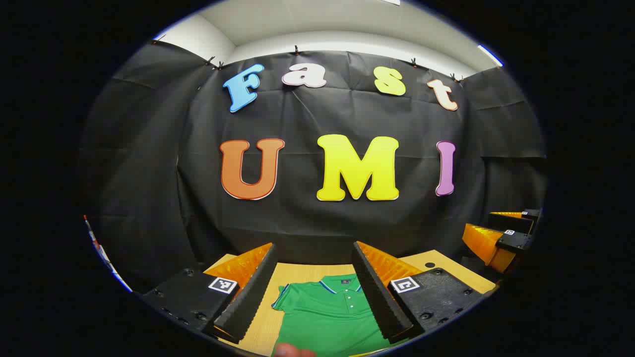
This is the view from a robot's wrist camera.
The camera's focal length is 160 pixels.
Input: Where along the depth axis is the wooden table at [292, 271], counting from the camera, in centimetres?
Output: It's 52.9 centimetres away.
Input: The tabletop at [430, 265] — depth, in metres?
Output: That's 0.453 metres.
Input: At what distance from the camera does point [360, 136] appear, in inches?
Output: 23.6 inches, roughly.
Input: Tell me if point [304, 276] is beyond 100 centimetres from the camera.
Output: no
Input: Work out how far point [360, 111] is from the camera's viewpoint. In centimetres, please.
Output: Looks like 60.7 centimetres.
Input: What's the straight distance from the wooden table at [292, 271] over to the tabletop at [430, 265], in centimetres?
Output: Approximately 58.6 centimetres.
